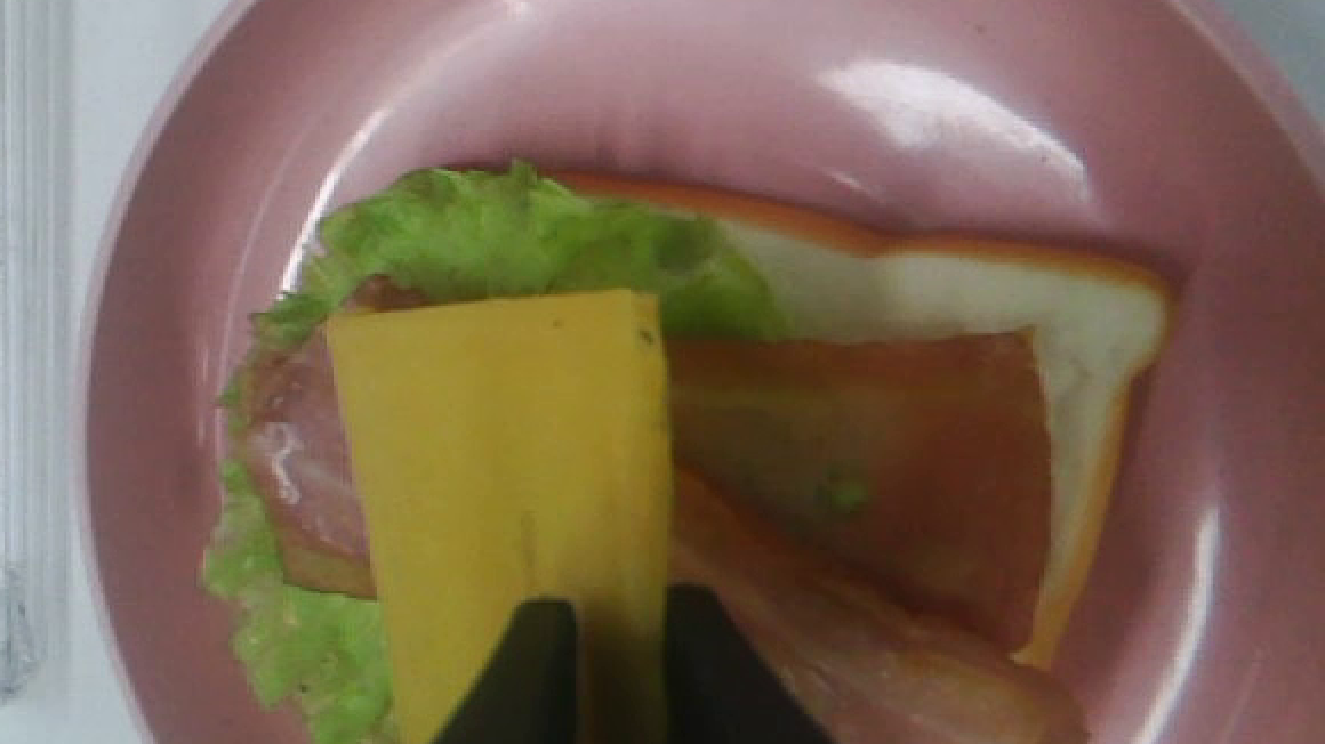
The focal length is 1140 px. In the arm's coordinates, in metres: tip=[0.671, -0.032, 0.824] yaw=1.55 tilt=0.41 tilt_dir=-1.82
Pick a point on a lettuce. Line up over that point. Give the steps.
Lettuce: pixel (448, 233)
Spot straight below the gripper: (596, 677)
Error right in the image ~ -0.049 m
Error up in the image ~ 0.036 m
Image right, in the arm's axes = (cos(yaw), sin(yaw)) = (cos(1.55), sin(1.55)) = (0.021, 1.000)
Image up, in the arm's axes = (-sin(yaw), cos(yaw)) = (-1.000, 0.021)
Move = error right * image right + error up * image up = -0.049 * (0.021, 1.000) + 0.036 * (-1.000, 0.021) = (-0.037, -0.048) m
Target = tip + move = (0.671, -0.032) + (-0.037, -0.048) = (0.634, -0.080) m
Distance to move = sqrt((-0.037)**2 + (-0.048)**2) = 0.061 m
Lined up already (within 0.02 m)? 0.061 >= 0.02, so no
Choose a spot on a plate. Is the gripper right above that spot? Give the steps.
Plate: pixel (917, 51)
Spot straight below the gripper: (596, 677)
Error right in the image ~ 0.018 m
Error up in the image ~ 0.064 m
Image right, in the arm's axes = (cos(yaw), sin(yaw)) = (cos(1.55), sin(1.55)) = (0.021, 1.000)
Image up, in the arm's axes = (-sin(yaw), cos(yaw)) = (-1.000, 0.021)
Move = error right * image right + error up * image up = 0.018 * (0.021, 1.000) + 0.064 * (-1.000, 0.021) = (-0.064, 0.019) m
Target = tip + move = (0.671, -0.032) + (-0.064, 0.019) = (0.607, -0.013) m
Distance to move = sqrt((-0.064)**2 + 0.019**2) = 0.067 m
Lined up (within 0.02 m)? 0.067 >= 0.02, so no
